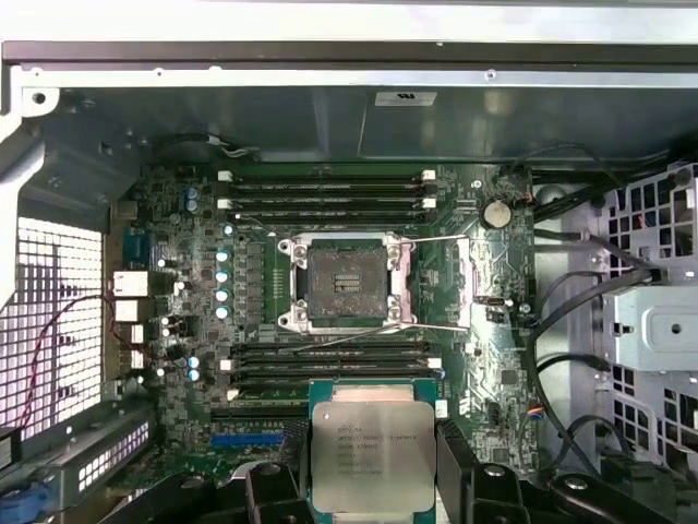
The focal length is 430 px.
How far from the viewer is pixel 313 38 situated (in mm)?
177

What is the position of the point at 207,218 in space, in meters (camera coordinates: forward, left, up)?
(0.324, 0.104, 0.036)

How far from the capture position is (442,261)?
0.33m

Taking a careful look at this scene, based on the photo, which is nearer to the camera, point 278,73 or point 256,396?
point 278,73

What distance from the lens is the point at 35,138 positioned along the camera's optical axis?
0.19 metres

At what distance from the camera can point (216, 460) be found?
288 mm

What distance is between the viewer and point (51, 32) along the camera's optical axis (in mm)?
175

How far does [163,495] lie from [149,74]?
15.8 centimetres

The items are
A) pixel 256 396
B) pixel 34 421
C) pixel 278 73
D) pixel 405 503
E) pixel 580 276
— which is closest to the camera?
pixel 405 503

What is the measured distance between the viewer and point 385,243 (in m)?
0.33

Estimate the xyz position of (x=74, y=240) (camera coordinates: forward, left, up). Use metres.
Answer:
(0.254, 0.161, 0.015)

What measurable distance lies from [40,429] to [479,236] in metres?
0.30

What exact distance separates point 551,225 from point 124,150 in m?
0.31

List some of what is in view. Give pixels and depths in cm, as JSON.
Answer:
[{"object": "cpu", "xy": [373, 456], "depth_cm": 14.9}, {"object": "socket", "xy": [346, 282], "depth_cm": 32.2}]

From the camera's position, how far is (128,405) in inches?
11.81

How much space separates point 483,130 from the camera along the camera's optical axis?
0.865ft

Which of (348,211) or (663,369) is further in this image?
(348,211)

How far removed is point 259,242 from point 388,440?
20.8 centimetres
